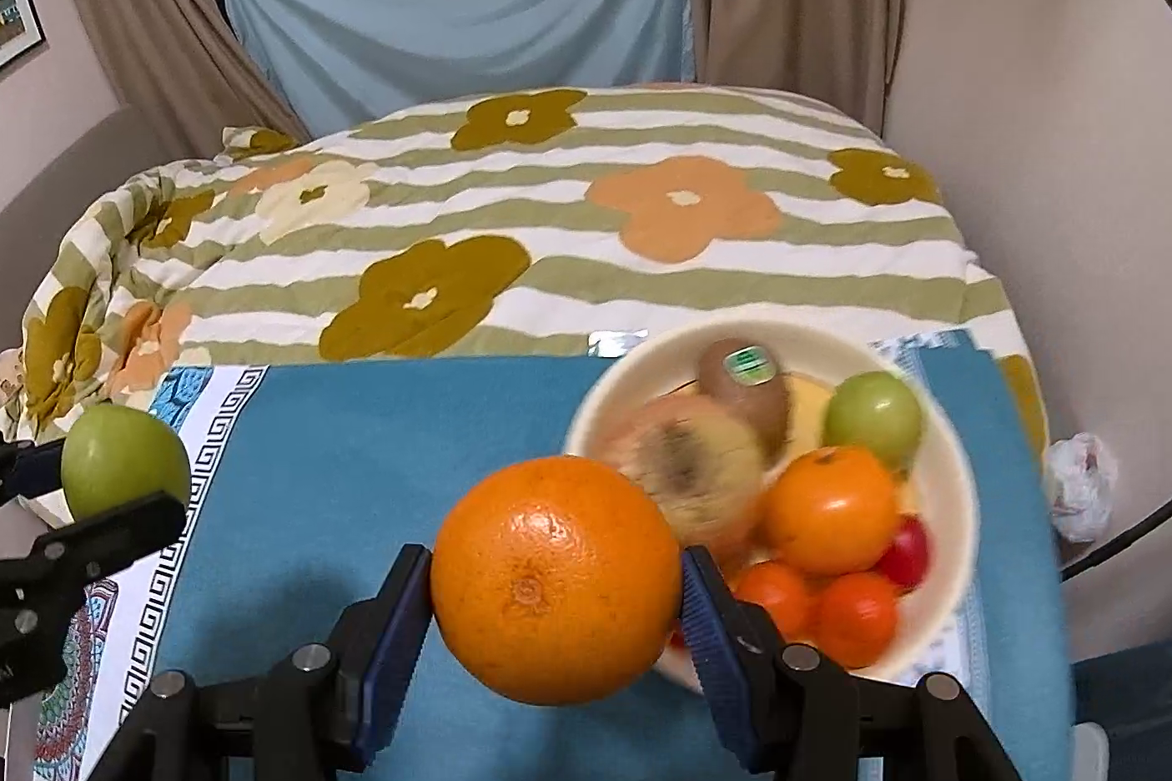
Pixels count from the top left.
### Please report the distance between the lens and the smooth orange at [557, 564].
Its depth is about 9.7 centimetres.

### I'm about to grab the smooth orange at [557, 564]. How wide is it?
roughly 5.3 centimetres

